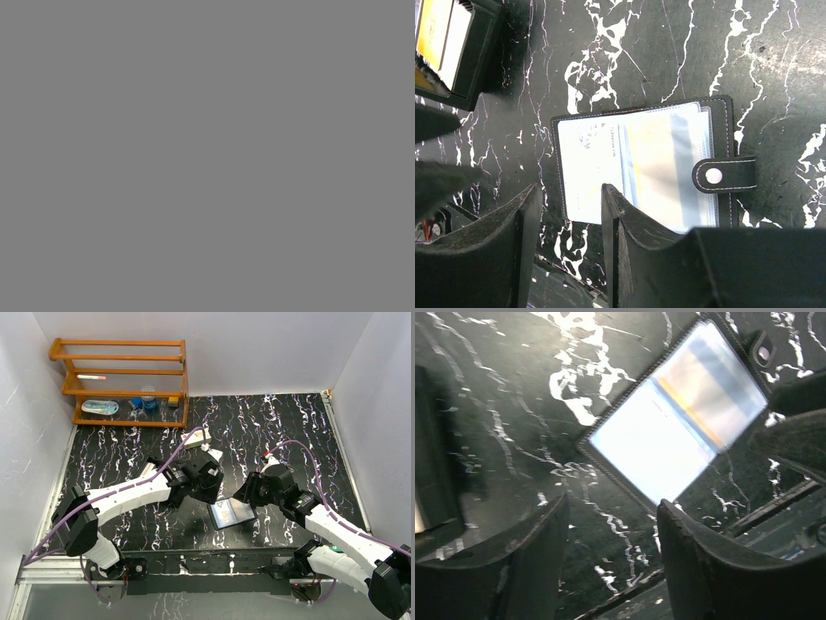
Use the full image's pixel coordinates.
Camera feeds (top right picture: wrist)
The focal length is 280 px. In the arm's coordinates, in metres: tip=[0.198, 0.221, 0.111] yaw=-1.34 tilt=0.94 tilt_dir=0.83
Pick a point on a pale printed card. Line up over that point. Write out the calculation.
Pale printed card: pixel (589, 160)
Where the gripper would land: (642, 166)
Offset right in the image ≈ -0.051 m
Offset up in the image ≈ 0.001 m
Image right, in the arm's axes = (cos(yaw), sin(yaw)) = (cos(-1.34), sin(-1.34)) = (0.229, -0.973)
Image up, in the arm's axes = (-sin(yaw), cos(yaw)) = (0.973, 0.229)
Move = offset right × image right + offset up × image up = -0.051 × (0.229, -0.973) + 0.001 × (0.973, 0.229) = (-0.011, 0.050) m
New position = tip + move = (0.198, 0.221) + (-0.011, 0.050) = (0.187, 0.271) m
Distance to move = √((-0.011)² + 0.050²) = 0.051 m
Lined up before the move (within 0.02 m)? 0.051 ≥ 0.02, so no
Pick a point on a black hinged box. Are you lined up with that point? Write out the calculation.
Black hinged box: pixel (479, 58)
Where the gripper would land: (642, 166)
Offset right in the image ≈ -0.167 m
Offset up in the image ≈ 0.098 m
Image right, in the arm's axes = (cos(yaw), sin(yaw)) = (cos(-1.34), sin(-1.34)) = (0.229, -0.973)
Image up, in the arm's axes = (-sin(yaw), cos(yaw)) = (0.973, 0.229)
Move = offset right × image right + offset up × image up = -0.167 × (0.229, -0.973) + 0.098 × (0.973, 0.229) = (0.057, 0.185) m
New position = tip + move = (0.198, 0.221) + (0.057, 0.185) = (0.255, 0.406) m
Distance to move = √(0.057² + 0.185²) = 0.194 m
Lined up (within 0.02 m)? 0.194 ≥ 0.02, so no
